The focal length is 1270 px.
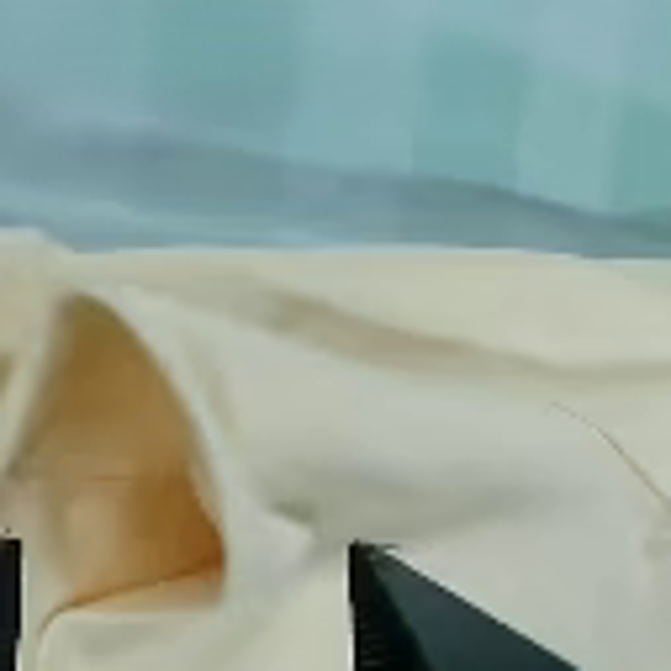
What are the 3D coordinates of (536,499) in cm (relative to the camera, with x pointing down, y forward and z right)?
(4.3, 34.1, 5.3)

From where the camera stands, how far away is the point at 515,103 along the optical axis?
325 millimetres

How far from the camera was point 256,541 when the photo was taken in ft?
0.917

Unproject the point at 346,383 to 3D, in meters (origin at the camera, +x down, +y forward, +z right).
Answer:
(0.011, 0.296, 0.002)

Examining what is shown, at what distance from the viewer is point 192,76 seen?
0.260 m

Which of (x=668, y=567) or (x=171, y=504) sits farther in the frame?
(x=668, y=567)

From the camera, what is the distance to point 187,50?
259mm

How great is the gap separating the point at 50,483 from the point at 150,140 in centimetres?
7.2

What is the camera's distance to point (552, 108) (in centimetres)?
33.4

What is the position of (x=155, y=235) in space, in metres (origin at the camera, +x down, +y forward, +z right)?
(-0.021, 0.258, -0.036)

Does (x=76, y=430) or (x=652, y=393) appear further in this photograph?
(x=652, y=393)

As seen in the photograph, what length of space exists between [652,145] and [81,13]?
182 millimetres

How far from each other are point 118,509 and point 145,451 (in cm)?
1.3

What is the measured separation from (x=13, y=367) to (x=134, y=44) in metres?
0.068

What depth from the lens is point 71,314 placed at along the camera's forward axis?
243 mm

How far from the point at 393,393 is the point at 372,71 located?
0.075 metres

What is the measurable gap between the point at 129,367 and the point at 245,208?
0.044 m

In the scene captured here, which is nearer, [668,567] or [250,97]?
[250,97]

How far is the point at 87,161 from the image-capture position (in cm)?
24.5

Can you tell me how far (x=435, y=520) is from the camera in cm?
31.9

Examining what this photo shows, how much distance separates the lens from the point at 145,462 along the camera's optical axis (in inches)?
10.18
